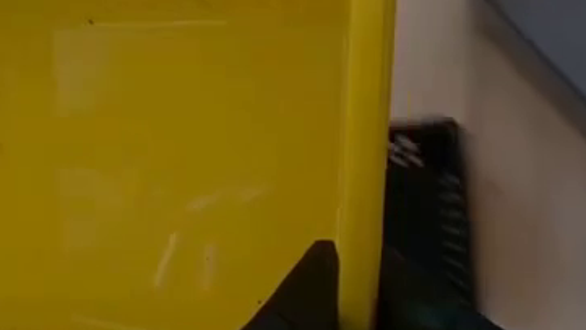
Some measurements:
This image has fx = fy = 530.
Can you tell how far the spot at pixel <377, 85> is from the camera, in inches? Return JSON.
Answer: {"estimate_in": 3.1}
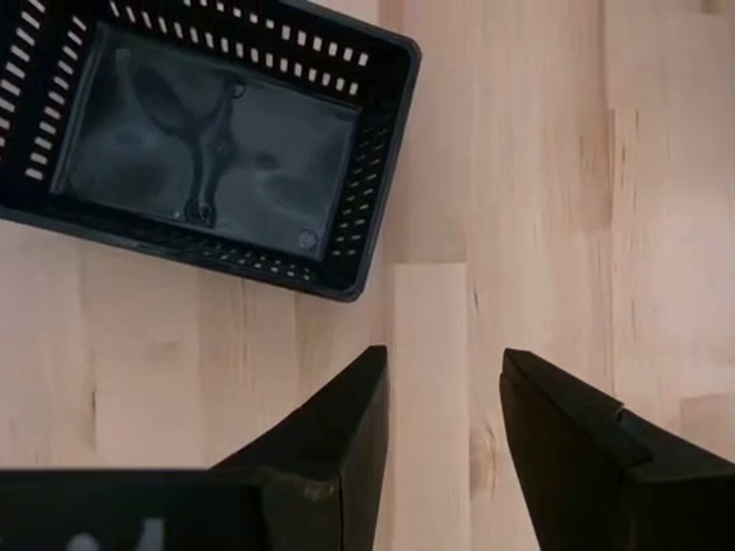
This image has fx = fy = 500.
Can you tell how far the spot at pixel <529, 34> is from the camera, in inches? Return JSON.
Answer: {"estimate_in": 11.0}
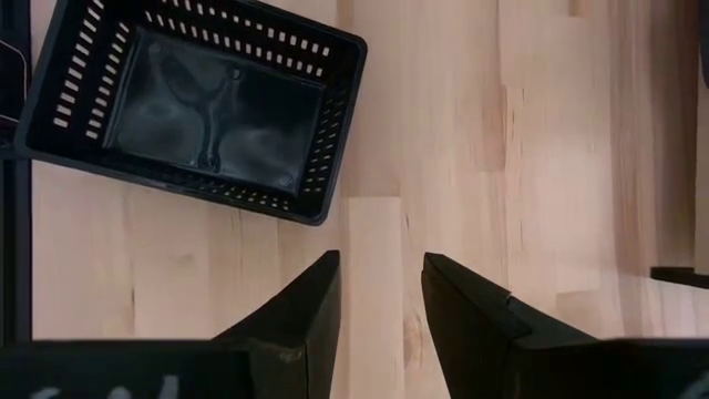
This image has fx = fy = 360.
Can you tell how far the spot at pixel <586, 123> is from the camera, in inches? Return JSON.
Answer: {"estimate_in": 12.6}
